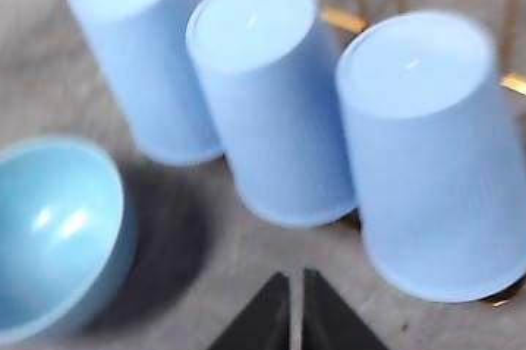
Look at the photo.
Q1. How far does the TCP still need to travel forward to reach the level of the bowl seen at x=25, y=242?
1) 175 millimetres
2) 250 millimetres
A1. 2) 250 millimetres

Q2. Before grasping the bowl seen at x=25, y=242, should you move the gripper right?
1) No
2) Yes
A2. 1) No

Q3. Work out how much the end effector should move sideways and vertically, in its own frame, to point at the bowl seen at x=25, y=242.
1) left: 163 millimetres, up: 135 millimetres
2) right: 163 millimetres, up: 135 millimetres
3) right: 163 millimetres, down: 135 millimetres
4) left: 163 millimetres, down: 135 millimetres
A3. 4) left: 163 millimetres, down: 135 millimetres

